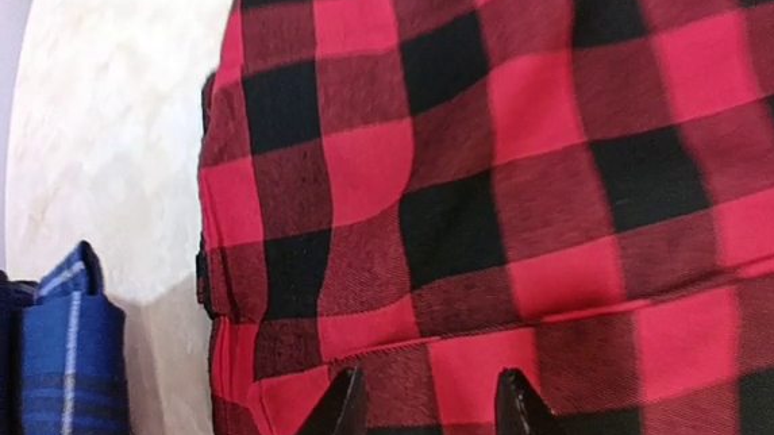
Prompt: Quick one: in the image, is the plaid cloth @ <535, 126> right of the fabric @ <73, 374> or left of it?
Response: right

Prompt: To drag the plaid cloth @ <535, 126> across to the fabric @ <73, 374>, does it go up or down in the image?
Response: down

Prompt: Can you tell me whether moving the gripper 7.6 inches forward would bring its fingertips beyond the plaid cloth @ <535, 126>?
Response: yes

